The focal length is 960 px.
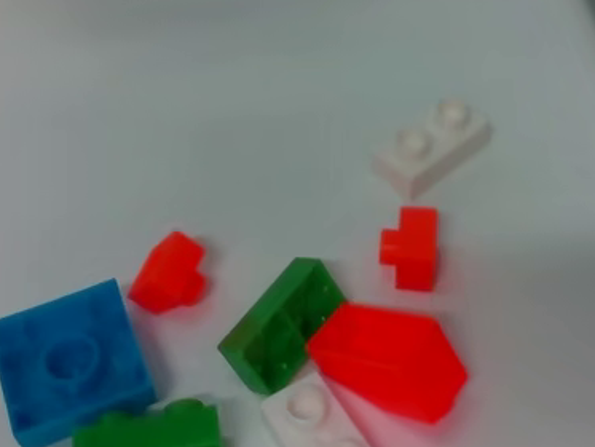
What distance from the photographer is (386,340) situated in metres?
0.22

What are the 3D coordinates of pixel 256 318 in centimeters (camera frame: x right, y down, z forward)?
(-1.0, 2.2, 22.7)

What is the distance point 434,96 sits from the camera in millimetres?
286

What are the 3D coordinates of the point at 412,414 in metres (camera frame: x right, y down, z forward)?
(0.026, 0.044, 0.221)

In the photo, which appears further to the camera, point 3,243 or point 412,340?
point 3,243

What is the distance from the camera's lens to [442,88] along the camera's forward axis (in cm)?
28.7

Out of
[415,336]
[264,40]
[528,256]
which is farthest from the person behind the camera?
[264,40]

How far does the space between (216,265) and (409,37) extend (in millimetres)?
101

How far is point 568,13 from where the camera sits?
30.2 centimetres

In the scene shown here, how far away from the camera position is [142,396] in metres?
0.22

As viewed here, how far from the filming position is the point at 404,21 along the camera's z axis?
0.30 meters

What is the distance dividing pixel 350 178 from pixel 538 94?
0.06 meters

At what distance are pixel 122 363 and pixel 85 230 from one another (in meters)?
0.05

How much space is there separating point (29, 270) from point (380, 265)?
92 millimetres

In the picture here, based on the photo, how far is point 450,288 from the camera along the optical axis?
246mm

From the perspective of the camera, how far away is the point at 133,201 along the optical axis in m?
0.27

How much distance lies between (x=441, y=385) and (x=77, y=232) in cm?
10.8

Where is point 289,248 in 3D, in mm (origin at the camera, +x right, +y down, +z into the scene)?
(-2, 7, 256)

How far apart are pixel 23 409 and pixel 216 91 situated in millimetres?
114

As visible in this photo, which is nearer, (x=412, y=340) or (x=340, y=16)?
(x=412, y=340)

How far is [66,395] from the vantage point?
0.22 m

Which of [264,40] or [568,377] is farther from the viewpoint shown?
[264,40]

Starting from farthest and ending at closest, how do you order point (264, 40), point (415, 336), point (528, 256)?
point (264, 40) > point (528, 256) > point (415, 336)
